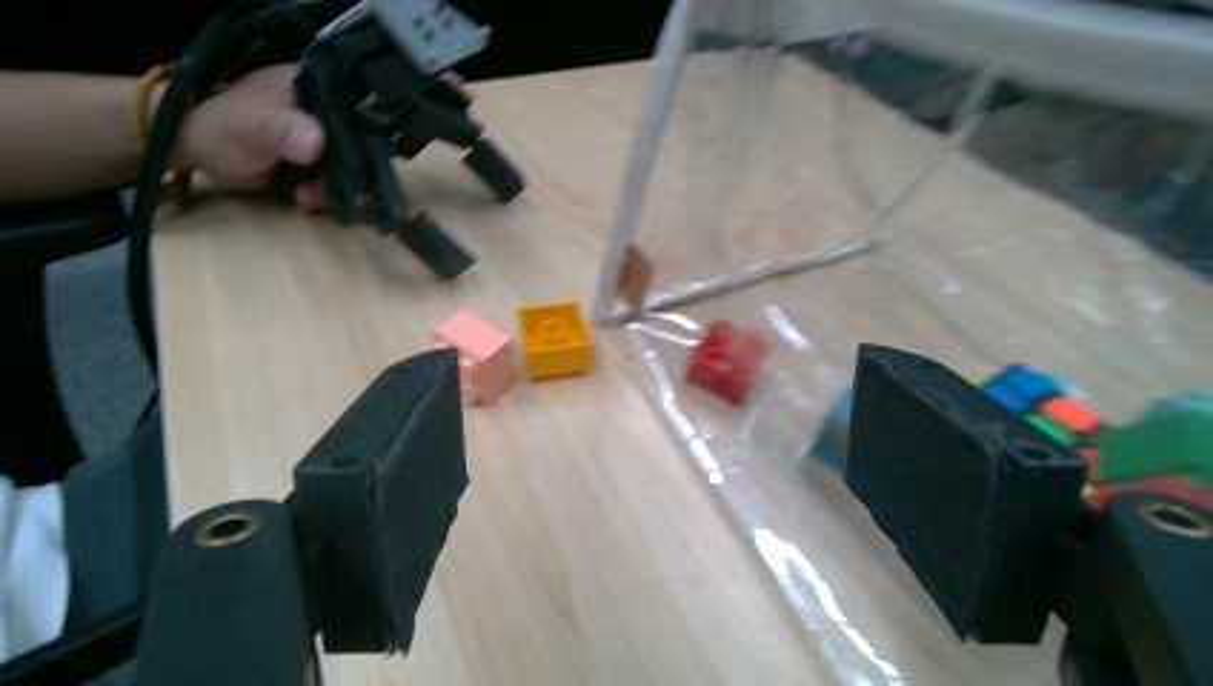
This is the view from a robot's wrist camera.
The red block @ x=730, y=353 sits 0.30 metres from the camera.
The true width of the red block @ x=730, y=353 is 0.03 metres.
